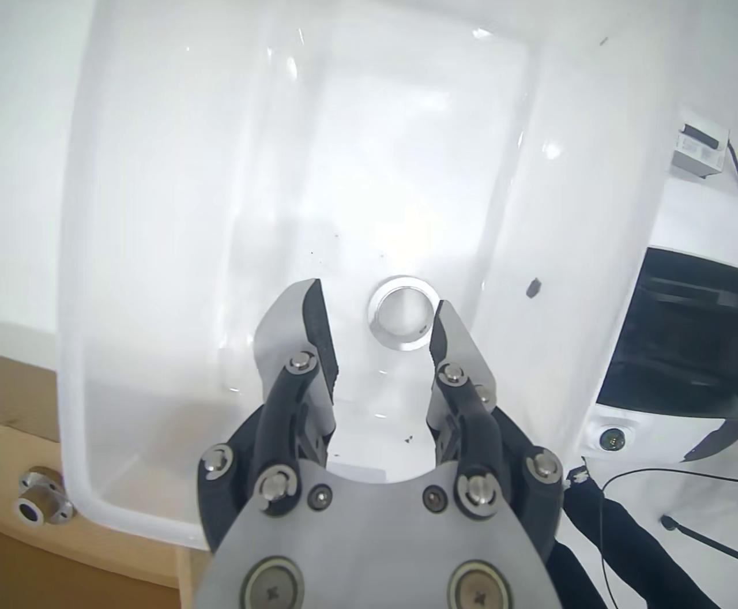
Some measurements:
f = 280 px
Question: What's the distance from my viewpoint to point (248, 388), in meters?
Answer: 0.198 meters.

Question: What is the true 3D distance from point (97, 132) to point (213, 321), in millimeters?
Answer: 146 millimeters.

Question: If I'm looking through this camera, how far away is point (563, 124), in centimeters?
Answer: 17.6 centimeters.

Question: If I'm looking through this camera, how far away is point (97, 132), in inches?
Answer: 6.6 inches.

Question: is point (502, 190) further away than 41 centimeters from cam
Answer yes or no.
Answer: No.

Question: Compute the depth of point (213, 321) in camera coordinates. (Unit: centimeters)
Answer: 19.1 centimeters.

